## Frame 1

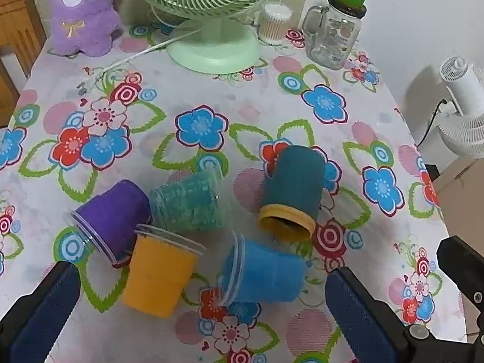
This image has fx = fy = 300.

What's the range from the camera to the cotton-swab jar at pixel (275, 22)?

0.494m

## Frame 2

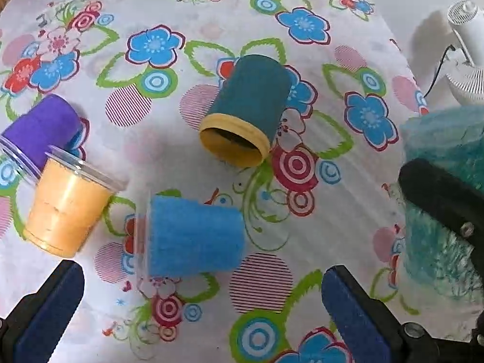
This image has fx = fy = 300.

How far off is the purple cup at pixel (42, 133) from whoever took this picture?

0.246m

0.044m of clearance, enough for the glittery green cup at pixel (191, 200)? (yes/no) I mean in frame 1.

No

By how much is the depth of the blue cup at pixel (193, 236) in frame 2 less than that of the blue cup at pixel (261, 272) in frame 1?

0.056m

